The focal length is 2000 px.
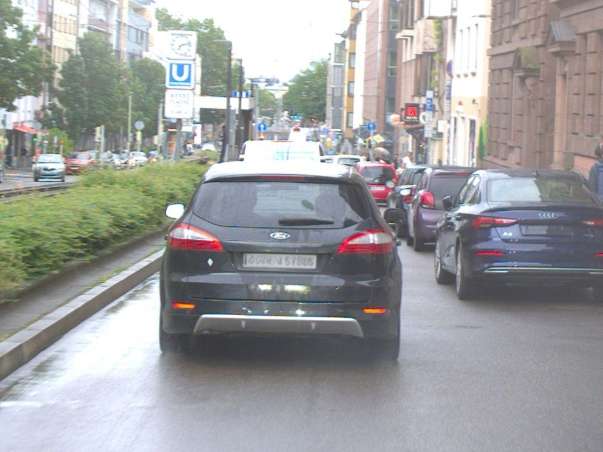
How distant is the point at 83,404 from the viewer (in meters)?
11.4

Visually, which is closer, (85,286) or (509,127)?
(85,286)

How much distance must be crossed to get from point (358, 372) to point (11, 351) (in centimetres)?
246

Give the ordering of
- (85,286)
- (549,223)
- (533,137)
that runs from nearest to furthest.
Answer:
(85,286) → (549,223) → (533,137)

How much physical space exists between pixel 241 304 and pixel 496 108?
165 feet

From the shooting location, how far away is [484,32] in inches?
2726

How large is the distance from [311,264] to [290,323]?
0.45m

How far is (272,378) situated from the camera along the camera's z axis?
13.3 meters

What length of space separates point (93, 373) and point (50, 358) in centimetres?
129

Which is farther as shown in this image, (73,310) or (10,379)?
(73,310)

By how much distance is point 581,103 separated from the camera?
42.7 m

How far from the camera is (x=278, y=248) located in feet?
45.3

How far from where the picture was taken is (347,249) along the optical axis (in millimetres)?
13924

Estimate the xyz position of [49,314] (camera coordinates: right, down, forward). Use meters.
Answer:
(-1.98, 0.69, 15.69)

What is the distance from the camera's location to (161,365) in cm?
1374

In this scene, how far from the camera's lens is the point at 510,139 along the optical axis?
5886 centimetres

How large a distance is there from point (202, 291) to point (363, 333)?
4.21ft

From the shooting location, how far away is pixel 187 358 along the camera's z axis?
45.6ft

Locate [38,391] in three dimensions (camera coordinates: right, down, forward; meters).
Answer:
(-1.58, 0.99, 12.02)

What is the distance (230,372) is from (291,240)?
1.02 meters

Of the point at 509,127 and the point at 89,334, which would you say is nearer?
the point at 89,334

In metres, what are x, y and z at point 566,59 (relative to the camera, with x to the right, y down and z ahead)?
(6.10, -3.80, 46.33)

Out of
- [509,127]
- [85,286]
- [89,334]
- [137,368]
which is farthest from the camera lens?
[509,127]
